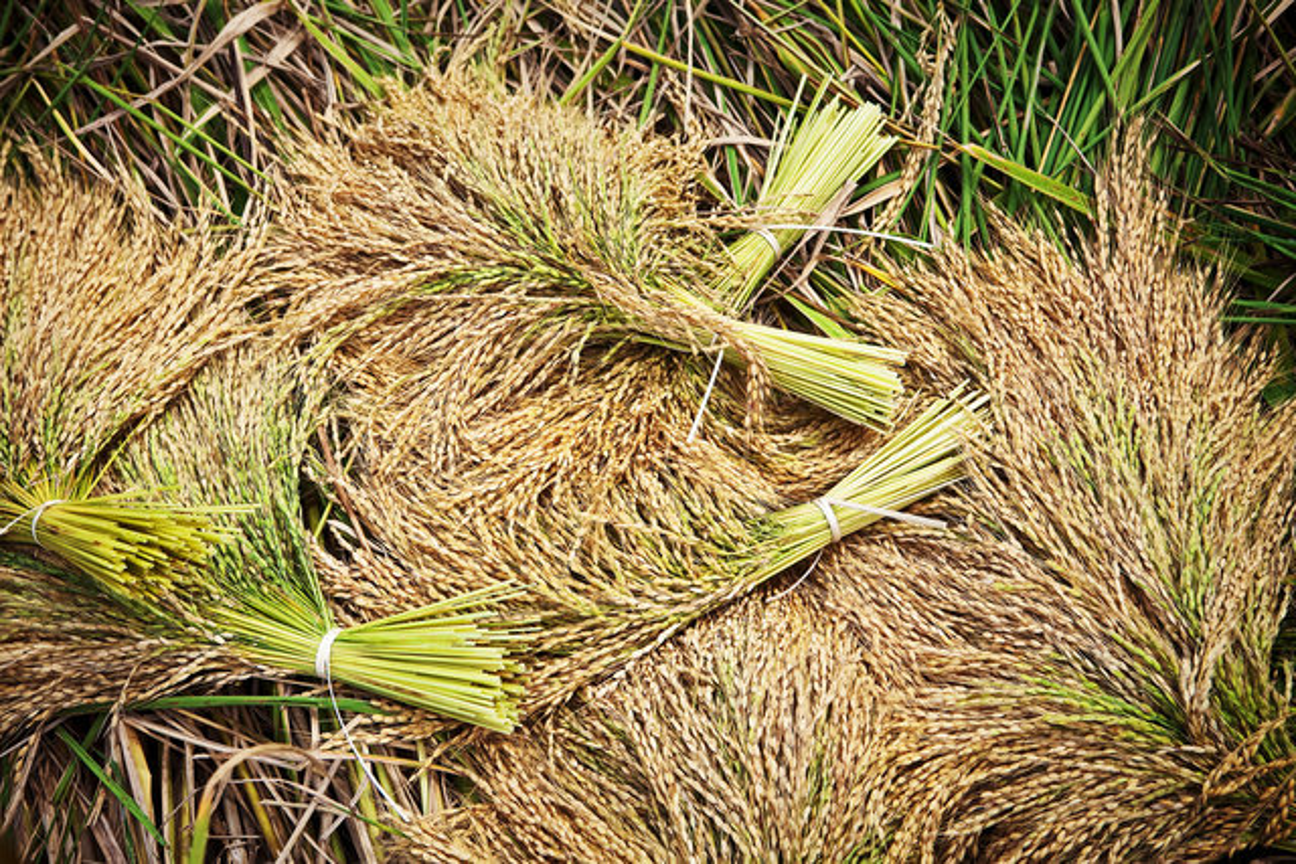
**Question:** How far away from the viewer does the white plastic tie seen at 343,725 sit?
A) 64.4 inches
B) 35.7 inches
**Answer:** B) 35.7 inches

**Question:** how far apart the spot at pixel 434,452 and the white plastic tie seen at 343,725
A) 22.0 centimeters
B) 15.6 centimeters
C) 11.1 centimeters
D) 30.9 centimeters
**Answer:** A) 22.0 centimeters

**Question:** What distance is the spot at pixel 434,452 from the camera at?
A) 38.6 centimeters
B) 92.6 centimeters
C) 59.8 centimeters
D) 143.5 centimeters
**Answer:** B) 92.6 centimeters

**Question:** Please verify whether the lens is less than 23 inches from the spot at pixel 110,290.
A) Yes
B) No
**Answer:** B) No

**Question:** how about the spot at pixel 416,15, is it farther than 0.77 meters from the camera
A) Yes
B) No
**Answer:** A) Yes

